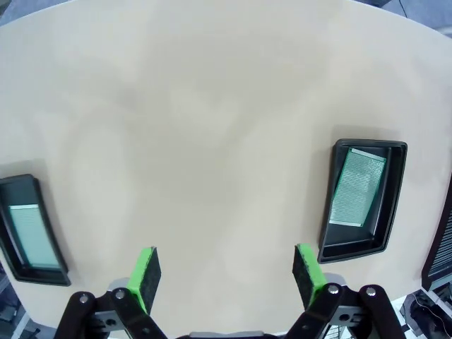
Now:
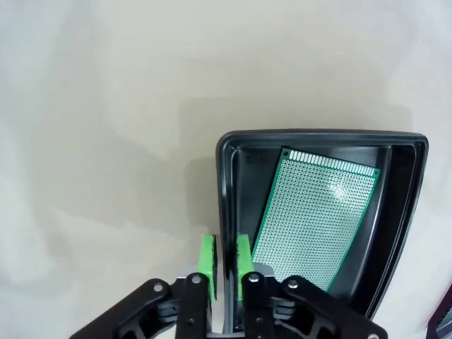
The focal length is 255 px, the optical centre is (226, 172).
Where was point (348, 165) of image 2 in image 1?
[373, 156]
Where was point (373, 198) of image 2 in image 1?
[383, 173]
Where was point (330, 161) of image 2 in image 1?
[366, 153]
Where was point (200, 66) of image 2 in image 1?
[323, 111]
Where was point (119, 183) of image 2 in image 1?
[281, 160]
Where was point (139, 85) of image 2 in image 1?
[298, 115]
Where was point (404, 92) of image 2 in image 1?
[397, 124]
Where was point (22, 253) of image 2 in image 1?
[193, 207]
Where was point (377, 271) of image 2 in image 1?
[387, 211]
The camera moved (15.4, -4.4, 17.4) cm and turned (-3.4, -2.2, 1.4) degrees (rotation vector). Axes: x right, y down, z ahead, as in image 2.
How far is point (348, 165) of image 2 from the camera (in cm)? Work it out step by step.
In image 1: (373, 156)
Lens distortion: too large to triangulate
Depth by eye ≈ 15.8 cm
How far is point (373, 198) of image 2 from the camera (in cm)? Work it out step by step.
In image 1: (383, 173)
Lens distortion: too large to triangulate
Depth by eye ≈ 17.0 cm
